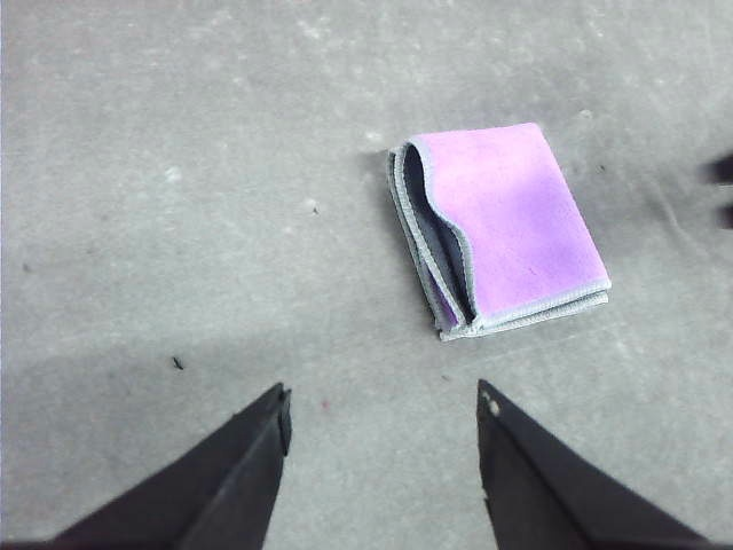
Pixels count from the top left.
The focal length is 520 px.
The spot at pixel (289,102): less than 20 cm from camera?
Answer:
nope
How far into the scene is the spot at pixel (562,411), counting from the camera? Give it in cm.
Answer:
approx. 30.1 cm
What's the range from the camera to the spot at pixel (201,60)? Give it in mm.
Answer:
approx. 330 mm
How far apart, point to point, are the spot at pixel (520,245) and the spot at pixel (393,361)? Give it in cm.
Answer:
approx. 10.3 cm
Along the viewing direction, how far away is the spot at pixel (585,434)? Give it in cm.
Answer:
approx. 29.9 cm
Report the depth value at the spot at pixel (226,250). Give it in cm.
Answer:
approx. 28.5 cm
